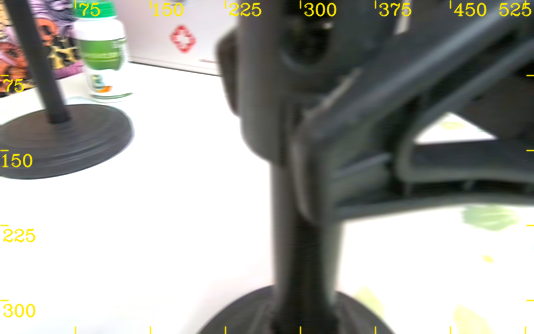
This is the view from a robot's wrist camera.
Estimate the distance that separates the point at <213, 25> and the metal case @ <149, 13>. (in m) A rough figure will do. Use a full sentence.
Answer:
Taking depth into account, the point at <213, 25> and the metal case @ <149, 13> are 0.11 metres apart.
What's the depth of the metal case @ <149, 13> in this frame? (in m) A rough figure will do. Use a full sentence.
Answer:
The camera depth at the metal case @ <149, 13> is 0.49 metres.
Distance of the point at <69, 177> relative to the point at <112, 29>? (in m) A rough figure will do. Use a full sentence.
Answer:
The vector from the point at <112, 29> to the point at <69, 177> has a length of 0.19 metres.
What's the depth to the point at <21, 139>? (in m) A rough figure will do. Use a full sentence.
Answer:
Measured from the camera, the point at <21, 139> is 0.30 metres away.
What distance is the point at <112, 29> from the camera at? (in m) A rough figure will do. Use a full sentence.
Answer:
In this image, the depth of the point at <112, 29> is roughly 0.37 metres.
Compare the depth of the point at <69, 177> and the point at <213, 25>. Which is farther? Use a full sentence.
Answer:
Looking at the point at <69, 177> and the point at <213, 25>, the one further back is the point at <213, 25>.
